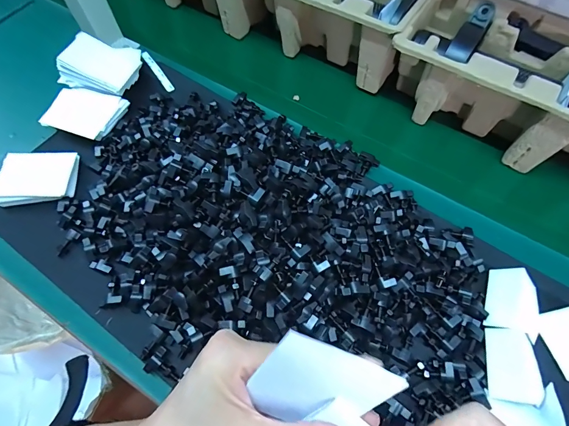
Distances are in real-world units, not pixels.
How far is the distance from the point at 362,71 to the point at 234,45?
22.2cm

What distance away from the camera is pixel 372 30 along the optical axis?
1.311 ft

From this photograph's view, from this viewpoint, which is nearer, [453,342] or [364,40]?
[453,342]

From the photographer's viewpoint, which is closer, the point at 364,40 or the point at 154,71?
the point at 364,40

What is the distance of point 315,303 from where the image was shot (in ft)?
1.057

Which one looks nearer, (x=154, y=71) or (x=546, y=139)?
(x=546, y=139)

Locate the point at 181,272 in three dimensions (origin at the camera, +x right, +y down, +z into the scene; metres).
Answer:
(-0.103, 0.060, 0.345)

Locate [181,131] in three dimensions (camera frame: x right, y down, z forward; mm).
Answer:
(-122, -96, 409)

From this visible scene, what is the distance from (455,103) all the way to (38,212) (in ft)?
1.735

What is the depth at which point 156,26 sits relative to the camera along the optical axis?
0.618 m

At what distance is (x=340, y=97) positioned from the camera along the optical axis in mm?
524

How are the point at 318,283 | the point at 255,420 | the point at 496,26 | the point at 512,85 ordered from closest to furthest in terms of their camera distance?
the point at 255,420, the point at 318,283, the point at 512,85, the point at 496,26

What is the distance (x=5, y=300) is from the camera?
655 mm

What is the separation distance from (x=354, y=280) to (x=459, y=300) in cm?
10.4

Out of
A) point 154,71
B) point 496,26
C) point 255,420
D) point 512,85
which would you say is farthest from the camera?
point 154,71

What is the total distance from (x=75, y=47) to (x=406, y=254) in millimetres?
473

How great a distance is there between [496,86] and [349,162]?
16.8 centimetres

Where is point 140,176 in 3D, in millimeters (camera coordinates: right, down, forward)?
(-152, -38, 365)

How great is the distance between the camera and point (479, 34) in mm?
392

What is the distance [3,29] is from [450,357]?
0.791m

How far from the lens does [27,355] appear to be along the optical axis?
0.720 meters

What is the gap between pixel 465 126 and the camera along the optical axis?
1.488 feet

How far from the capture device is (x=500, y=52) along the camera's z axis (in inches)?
16.21
